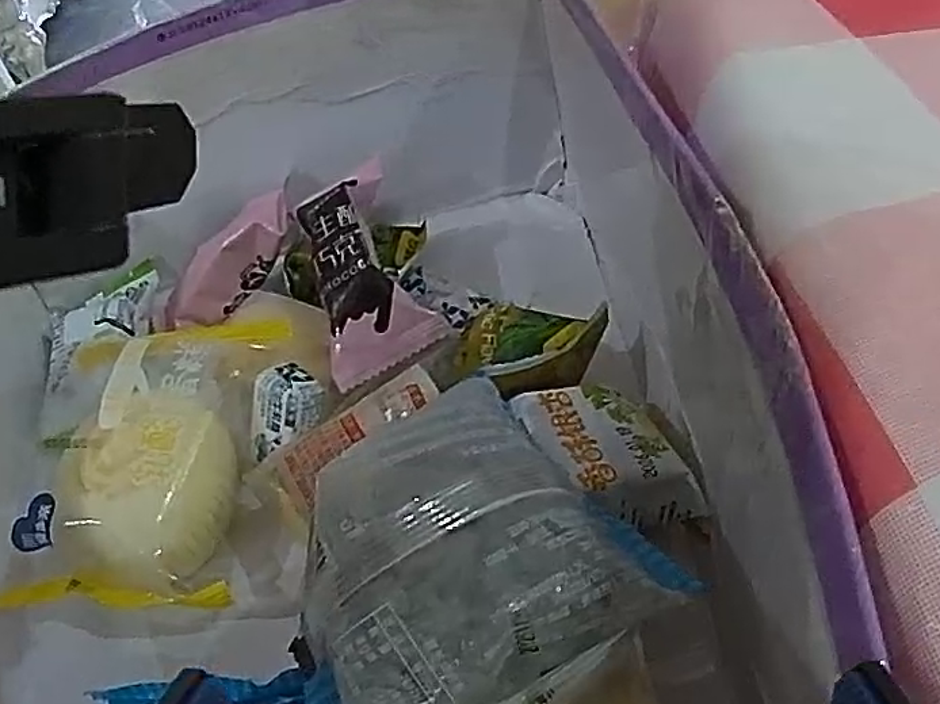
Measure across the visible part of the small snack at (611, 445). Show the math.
True span: about 5.4 cm
Edge pixels: (554, 388), (686, 520)
Span in pixels = sqrt((686 - 554)^2 + (520 - 388)^2) = 187 px
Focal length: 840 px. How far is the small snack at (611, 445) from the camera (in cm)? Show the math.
Depth = focal length * true span / span in pixels = 840 * 5.4 / 187 = 24.3 cm
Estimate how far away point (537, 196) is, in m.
0.345
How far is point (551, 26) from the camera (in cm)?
26.6
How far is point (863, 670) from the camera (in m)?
0.104
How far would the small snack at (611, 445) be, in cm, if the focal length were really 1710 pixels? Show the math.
Depth = focal length * true span / span in pixels = 1710 * 5.4 / 187 = 49.4 cm
